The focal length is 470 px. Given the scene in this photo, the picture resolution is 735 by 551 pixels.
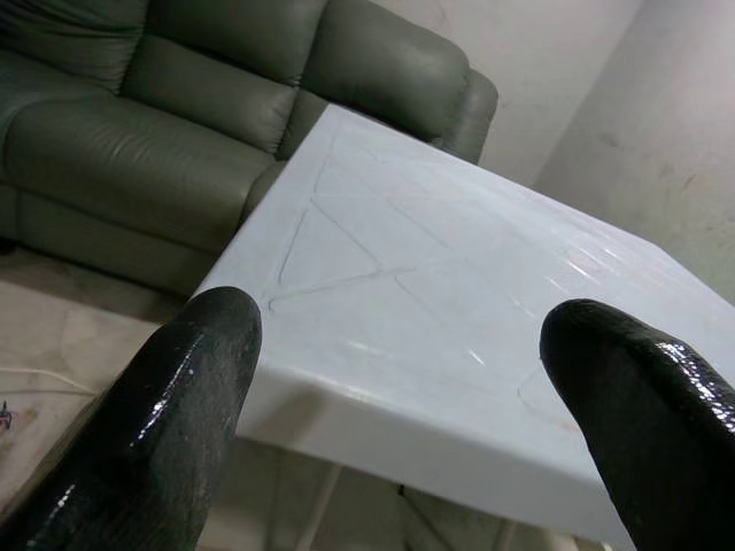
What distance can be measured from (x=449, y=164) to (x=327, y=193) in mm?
422

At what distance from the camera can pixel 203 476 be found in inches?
2.88

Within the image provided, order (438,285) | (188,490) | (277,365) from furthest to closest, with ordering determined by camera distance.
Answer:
(438,285) → (277,365) → (188,490)

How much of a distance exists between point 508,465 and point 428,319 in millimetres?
102

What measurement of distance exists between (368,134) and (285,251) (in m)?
0.477

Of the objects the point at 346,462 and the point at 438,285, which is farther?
the point at 438,285

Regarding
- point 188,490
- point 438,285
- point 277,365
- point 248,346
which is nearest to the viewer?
point 188,490

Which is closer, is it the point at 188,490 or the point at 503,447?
the point at 188,490

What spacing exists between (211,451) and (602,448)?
0.221ft

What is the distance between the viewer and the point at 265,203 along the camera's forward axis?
341mm

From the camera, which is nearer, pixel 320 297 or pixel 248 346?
pixel 248 346

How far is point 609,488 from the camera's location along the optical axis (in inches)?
3.19

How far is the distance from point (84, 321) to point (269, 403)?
1151 millimetres

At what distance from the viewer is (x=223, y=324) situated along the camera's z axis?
0.084 metres

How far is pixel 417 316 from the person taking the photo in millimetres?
286

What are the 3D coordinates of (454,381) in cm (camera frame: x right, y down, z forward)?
(4.3, 5.7, 23.9)

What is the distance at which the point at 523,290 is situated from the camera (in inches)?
16.05

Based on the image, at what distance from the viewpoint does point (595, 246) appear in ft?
2.365

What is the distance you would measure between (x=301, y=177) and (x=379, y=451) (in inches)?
11.57

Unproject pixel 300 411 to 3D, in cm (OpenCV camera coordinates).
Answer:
(-2.9, 5.9, 19.4)

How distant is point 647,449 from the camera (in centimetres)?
7.1

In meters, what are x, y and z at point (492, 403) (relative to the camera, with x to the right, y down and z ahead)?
(0.061, 0.067, 0.235)

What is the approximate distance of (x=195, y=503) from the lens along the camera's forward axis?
2.79 inches
